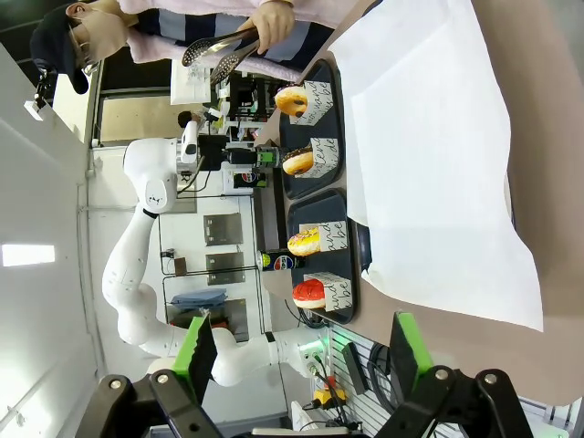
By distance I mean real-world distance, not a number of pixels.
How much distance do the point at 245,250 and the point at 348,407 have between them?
10.572ft

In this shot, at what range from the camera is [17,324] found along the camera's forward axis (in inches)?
76.30

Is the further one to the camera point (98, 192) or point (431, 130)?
point (98, 192)

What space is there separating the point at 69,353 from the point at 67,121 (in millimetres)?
2605

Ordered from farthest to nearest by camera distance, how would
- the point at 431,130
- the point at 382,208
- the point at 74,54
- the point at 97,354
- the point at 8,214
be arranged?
1. the point at 97,354
2. the point at 8,214
3. the point at 74,54
4. the point at 382,208
5. the point at 431,130

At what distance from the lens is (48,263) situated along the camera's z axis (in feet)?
8.492

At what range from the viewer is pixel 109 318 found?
3493 mm

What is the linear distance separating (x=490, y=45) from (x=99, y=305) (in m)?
4.259

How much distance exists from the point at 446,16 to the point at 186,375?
410 millimetres

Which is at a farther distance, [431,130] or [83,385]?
[83,385]

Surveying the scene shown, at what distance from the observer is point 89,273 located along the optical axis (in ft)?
11.190

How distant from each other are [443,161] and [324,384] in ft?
2.949

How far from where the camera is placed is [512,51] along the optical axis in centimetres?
24.6

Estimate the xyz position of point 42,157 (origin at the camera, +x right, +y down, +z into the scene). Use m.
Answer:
(-2.469, -0.672, 2.548)

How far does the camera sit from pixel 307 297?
24.28 inches

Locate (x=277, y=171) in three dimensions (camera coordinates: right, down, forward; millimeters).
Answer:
(-44, -163, 978)

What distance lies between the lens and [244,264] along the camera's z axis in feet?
13.264

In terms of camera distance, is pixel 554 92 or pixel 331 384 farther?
pixel 331 384

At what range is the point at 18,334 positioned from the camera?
6.306 feet

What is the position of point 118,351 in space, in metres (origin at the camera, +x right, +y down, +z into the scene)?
(-2.161, 1.564, 3.492)

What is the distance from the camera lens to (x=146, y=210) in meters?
0.713

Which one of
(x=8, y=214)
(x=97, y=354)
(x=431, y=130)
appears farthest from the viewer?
(x=97, y=354)

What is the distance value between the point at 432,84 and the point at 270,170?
729 mm
